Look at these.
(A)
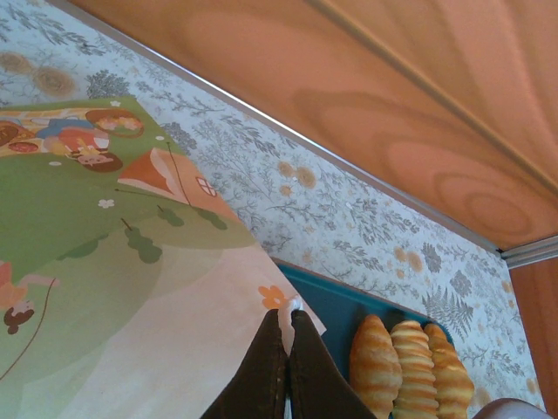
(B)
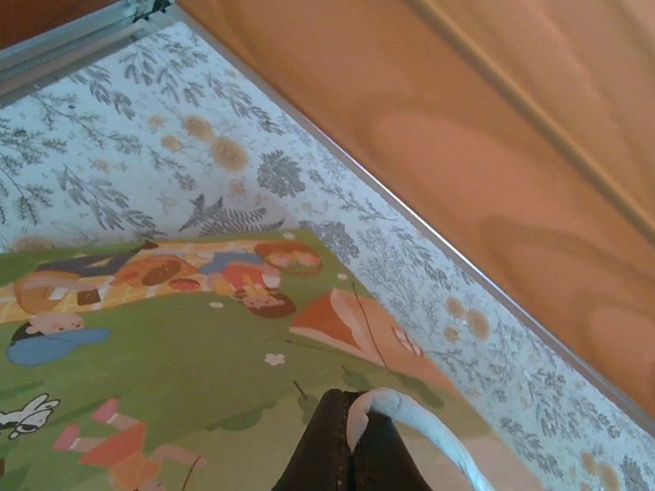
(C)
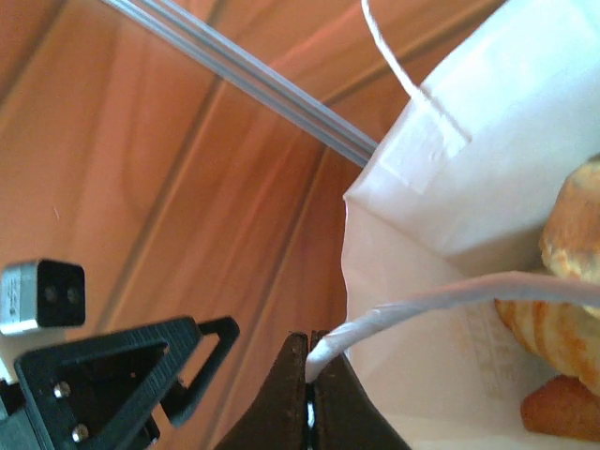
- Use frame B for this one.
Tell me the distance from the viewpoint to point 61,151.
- 37.9 cm
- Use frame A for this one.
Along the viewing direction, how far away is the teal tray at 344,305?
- 48.0 cm
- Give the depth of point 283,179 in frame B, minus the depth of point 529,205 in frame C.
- 24.7 cm
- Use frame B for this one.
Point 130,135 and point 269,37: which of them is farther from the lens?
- point 269,37
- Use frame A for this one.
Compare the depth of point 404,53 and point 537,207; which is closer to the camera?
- point 404,53
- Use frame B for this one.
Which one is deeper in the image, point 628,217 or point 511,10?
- point 628,217
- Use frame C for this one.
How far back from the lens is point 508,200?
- 24.3 cm
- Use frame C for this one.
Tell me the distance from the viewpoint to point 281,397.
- 6.1 cm
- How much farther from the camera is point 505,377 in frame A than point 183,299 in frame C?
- 9.8 cm
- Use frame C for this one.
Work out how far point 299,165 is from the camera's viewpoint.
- 61.5 cm
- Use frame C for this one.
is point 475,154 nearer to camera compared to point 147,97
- yes
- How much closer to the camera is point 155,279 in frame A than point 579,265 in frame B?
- 32.9 cm
